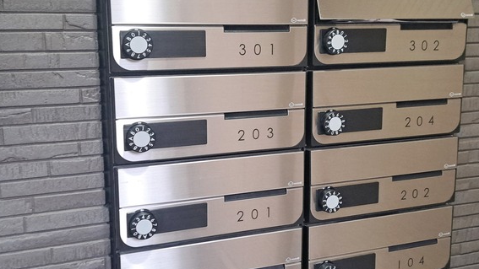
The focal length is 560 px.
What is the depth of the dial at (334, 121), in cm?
82.5
